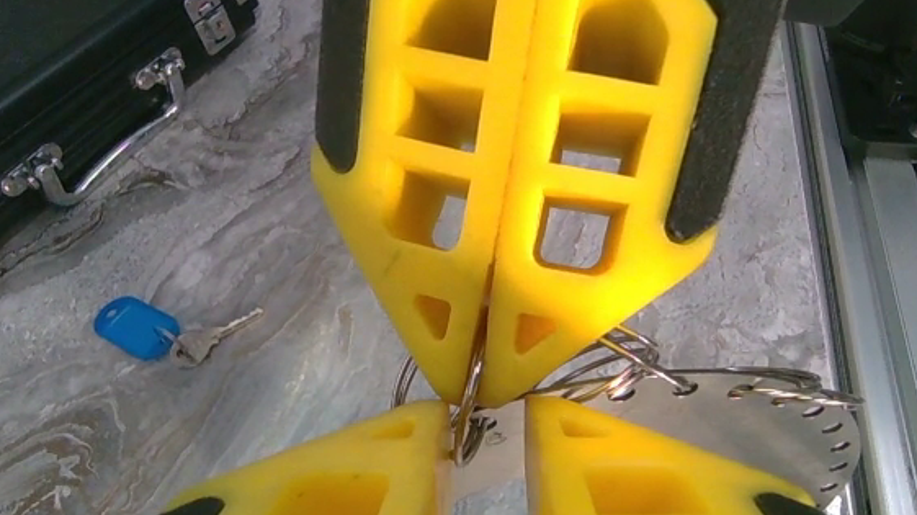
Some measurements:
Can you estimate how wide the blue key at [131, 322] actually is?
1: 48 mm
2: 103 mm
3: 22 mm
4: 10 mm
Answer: 3: 22 mm
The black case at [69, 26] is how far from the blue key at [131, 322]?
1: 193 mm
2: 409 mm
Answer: 1: 193 mm
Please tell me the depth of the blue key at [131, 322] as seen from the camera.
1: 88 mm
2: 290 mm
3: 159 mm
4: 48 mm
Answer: 2: 290 mm
